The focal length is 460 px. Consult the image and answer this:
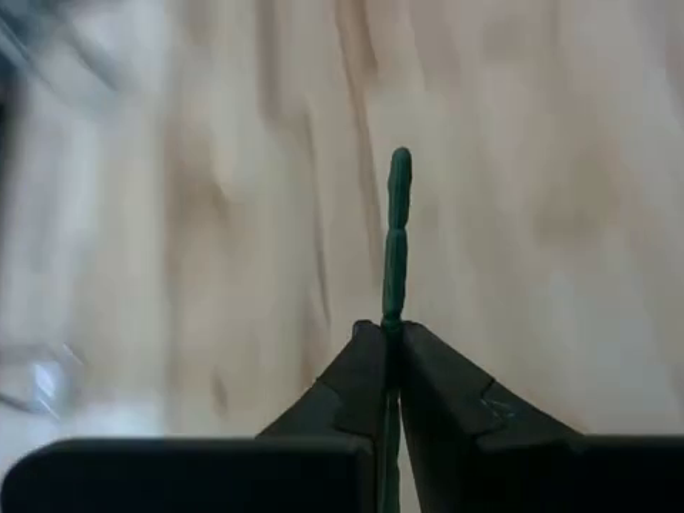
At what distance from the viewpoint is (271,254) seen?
1.070ft

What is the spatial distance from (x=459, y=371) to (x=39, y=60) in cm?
49.0

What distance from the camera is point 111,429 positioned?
1.097ft

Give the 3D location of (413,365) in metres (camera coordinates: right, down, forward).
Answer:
(0.013, 0.020, 0.083)

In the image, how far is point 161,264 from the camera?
1.197ft

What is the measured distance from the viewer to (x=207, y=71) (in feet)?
1.362

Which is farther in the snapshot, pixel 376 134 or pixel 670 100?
pixel 376 134

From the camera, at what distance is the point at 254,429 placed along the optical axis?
0.952 feet

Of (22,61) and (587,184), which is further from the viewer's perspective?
(22,61)

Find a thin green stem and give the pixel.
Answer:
[398, 234]

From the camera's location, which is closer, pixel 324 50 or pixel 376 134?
pixel 376 134

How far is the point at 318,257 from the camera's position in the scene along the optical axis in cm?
31.1

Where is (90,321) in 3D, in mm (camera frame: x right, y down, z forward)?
(-205, 53, 377)

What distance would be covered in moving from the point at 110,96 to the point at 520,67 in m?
0.385

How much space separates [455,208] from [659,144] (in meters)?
0.114

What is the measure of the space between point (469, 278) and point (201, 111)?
0.275 meters

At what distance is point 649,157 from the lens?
24.7 cm

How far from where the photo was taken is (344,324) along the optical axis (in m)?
0.288
